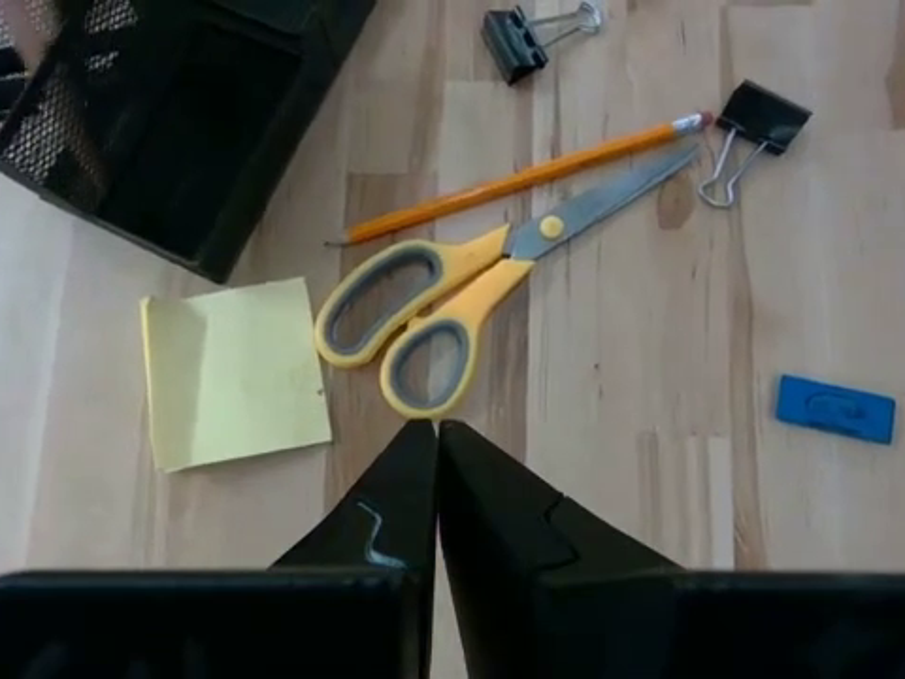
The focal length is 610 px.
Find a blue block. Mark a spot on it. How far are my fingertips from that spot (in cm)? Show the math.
Where the fingertips would meet: at (447, 452), depth: about 11.0 cm
Blue block: at (832, 408), depth: about 25.5 cm
Forward = object depth - fingertip depth = 25.5 - 11.0 = 14.5 cm
Right of the fingertips: about 17.6 cm
Down from the fingertips: about 0.8 cm
Distance = sqrt(forward^2 + right^2 + down^2) = sqrt(14.5^2 + 17.6^2 + 0.8^2) = 22.8 cm
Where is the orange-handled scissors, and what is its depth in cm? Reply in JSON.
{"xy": [493, 261], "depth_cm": 27.5}
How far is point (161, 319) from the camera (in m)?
0.276
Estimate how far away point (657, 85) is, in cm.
28.7
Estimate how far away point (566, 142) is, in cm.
28.6
